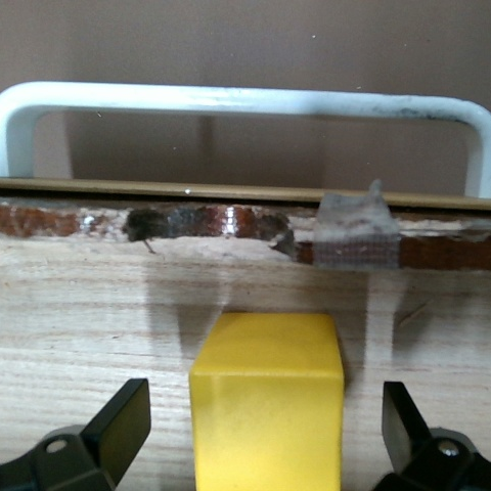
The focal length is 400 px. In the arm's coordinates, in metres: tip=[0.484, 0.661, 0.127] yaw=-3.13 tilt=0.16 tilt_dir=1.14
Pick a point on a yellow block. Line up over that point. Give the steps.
Yellow block: pixel (267, 398)
Going straight down, the gripper lands at: (269, 391)
Error right in the image ≈ 0.004 m
Error up in the image ≈ 0.020 m
Image right, in the arm's axes = (cos(yaw), sin(yaw)) = (cos(-3.13), sin(-3.13)) = (-1.000, -0.012)
Image up, in the arm's axes = (-sin(yaw), cos(yaw)) = (0.012, -1.000)
Move = error right * image right + error up * image up = 0.004 * (-1.000, -0.012) + 0.020 * (0.012, -1.000) = (-0.004, -0.020) m
New position = tip + move = (0.484, 0.661) + (-0.004, -0.020) = (0.480, 0.641) m
Distance to move = sqrt((-0.004)^2 + (-0.020)^2) = 0.02040 m
Lined up to begin with (within 0.02 m)? 0.02040 >= 0.02, so no
